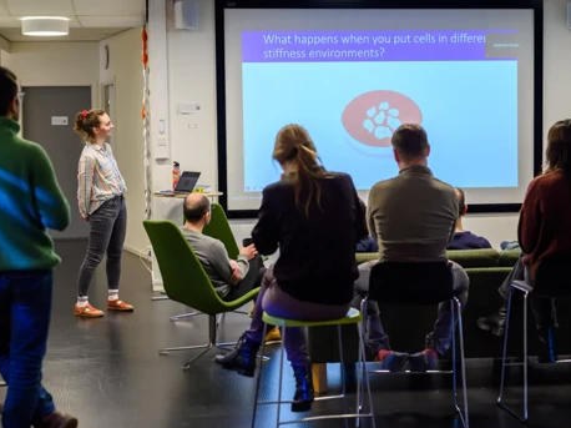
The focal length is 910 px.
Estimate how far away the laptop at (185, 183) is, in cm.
742.6
